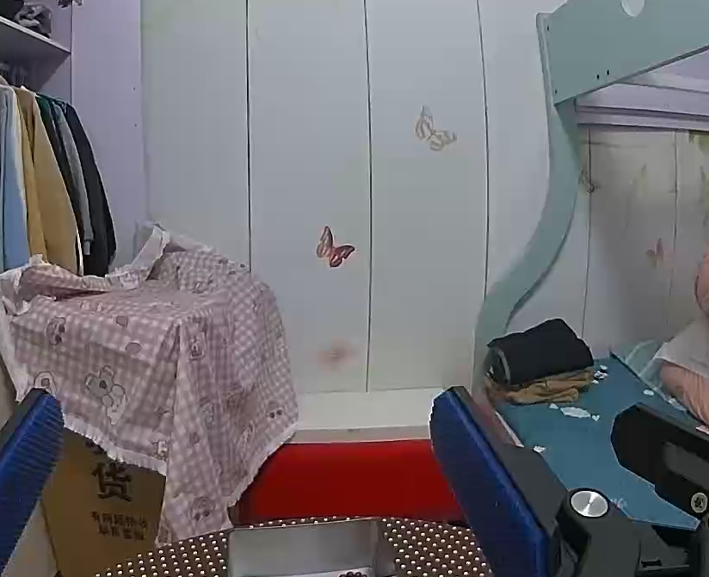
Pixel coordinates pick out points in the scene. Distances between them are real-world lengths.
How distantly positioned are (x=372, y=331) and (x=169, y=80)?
1.11 meters

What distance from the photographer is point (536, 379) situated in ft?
5.20

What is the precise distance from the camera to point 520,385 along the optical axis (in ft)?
5.22

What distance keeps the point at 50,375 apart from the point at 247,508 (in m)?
0.78

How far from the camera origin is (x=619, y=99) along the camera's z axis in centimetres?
168.2

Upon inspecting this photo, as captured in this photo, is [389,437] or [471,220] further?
[471,220]

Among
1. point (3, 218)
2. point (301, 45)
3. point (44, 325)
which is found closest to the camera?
point (44, 325)

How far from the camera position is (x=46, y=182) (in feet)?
4.04

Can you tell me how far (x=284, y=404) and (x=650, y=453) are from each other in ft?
4.94

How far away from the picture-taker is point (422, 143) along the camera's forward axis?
1.72m

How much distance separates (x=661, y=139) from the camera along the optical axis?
5.688 ft

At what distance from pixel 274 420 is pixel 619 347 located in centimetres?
130.6

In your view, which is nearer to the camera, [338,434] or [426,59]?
[338,434]

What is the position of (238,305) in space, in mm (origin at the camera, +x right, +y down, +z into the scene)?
(-318, 48, 1452)

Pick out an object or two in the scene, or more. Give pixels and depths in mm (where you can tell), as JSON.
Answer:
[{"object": "bunk bed", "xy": [680, 417]}, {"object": "cardboard box", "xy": [103, 503], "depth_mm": 1106}, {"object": "pink checked cloth", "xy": [155, 348], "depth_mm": 999}, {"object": "red bin", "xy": [336, 480], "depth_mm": 1522}]

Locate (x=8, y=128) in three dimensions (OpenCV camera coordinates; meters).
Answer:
(-0.874, -0.407, 1.109)

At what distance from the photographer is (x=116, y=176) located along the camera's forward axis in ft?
5.27

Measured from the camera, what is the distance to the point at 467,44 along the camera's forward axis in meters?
1.67
